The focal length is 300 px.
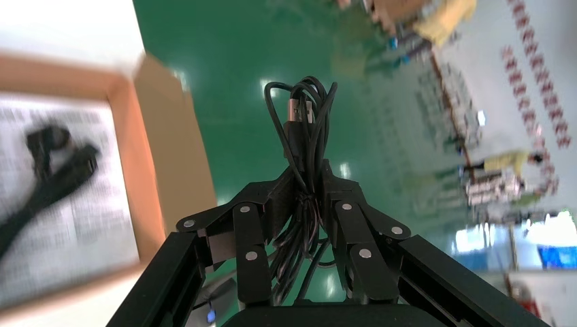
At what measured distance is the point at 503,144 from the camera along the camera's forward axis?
4.64 m

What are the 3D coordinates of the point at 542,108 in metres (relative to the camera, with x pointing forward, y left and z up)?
(4.299, -3.691, 0.851)

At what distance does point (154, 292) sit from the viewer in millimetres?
75

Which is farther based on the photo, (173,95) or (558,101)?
(558,101)

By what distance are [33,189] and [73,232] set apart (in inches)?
2.34

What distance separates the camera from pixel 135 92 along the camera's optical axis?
0.37m

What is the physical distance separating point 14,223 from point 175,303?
32.0 cm

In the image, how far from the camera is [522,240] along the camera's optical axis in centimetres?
476.8

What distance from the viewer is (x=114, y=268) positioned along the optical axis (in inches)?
13.76

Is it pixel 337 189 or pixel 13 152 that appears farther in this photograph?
pixel 13 152

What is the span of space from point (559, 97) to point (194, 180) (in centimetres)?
553.0

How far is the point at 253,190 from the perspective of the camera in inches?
4.96

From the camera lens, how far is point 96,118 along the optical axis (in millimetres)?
373

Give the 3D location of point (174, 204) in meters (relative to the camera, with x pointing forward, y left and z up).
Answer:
(0.394, 0.154, -0.049)

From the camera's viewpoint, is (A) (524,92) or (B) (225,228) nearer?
(B) (225,228)

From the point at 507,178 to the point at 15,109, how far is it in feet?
18.99

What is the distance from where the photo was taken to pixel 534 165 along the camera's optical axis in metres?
4.49

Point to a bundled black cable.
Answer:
(303,116)
